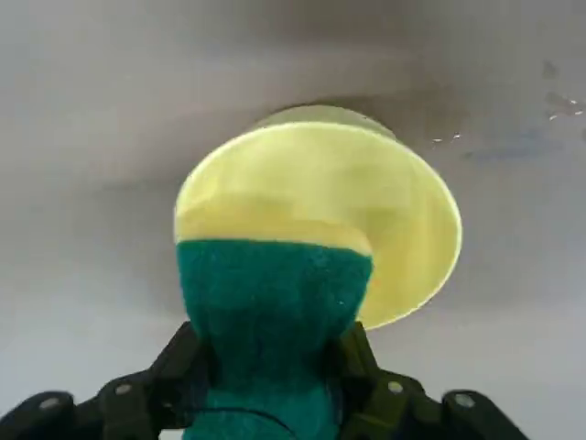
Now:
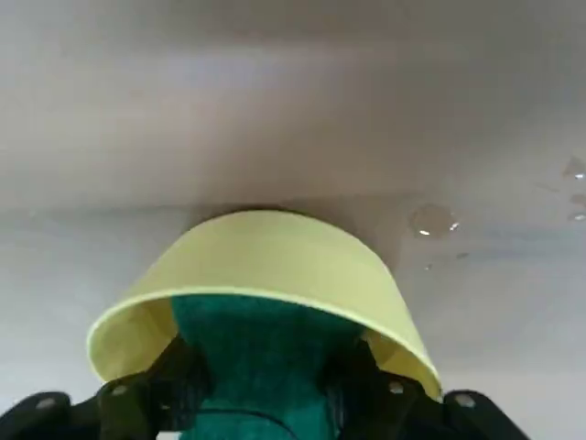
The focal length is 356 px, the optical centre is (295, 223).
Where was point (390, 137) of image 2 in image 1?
[411, 46]
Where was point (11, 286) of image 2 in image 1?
[83, 208]
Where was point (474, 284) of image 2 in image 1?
[476, 185]
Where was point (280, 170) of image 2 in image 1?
[326, 78]
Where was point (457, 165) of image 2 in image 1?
[461, 69]
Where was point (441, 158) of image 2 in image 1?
[449, 63]
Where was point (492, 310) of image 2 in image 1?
[491, 211]
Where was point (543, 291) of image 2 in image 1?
[531, 189]
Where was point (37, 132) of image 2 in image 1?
[138, 50]
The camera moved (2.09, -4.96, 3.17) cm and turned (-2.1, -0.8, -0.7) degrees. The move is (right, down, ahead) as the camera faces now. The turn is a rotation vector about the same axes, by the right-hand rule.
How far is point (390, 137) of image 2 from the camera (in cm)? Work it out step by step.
Same point in image 1: (411, 46)
Lens distortion: small
Corrected for the turn = (411, 46) rotated by (2.1, 0.8, 0.7) degrees = (421, 30)
Disparity in y = 30 - 137 = -107 px
Pixels from centre = 30 - 223 = -193 px
Depth = (focal length · move down - pixels from centre · move ahead) / disparity = (356 · (-4.96) - (-193) · 3.17) / (-107) = (-1765.76 - (-611.81)) / (-107) = -1153.95 / (-107) = 10.8 cm
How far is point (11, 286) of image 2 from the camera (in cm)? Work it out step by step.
Same point in image 1: (83, 208)
Lens distortion: small
Corrected for the turn = (83, 208) rotated by (2.1, 0.8, 0.7) degrees = (89, 193)
Disparity in y = 193 - 286 = -93 px
Pixels from centre = 193 - 223 = -30 px
Depth = (focal length · move down - pixels from centre · move ahead) / disparity = (356 · (-4.96) - (-30) · 3.17) / (-93) = (-1765.76 - (-95.1)) / (-93) = -1670.66 / (-93) = 18.0 cm
